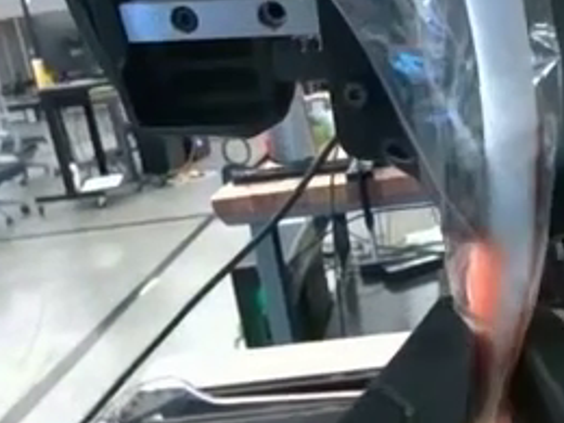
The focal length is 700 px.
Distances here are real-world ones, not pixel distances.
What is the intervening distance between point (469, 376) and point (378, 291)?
9.146 ft

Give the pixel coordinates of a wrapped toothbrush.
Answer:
[467,85]

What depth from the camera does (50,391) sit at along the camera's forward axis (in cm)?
299.2

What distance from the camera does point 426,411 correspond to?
69 millimetres

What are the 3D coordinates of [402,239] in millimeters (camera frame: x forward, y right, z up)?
(2952, 515, -120)

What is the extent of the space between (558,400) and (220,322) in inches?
124.14

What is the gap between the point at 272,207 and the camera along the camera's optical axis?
1686 mm

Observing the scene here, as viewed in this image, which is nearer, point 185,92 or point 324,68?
point 324,68

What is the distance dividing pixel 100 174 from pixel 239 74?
5791 millimetres

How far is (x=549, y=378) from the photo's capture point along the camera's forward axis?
7.4 cm

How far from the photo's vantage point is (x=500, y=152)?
88mm

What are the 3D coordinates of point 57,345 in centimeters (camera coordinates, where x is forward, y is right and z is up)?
(341.5, -98.3, -60.8)

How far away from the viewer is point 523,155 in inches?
3.46

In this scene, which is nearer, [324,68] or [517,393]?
[517,393]

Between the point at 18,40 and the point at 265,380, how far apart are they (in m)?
5.412

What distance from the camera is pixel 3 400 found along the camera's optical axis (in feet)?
9.902

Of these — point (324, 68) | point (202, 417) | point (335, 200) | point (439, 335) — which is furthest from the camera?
point (335, 200)

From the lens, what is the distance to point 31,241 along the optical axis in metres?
5.260
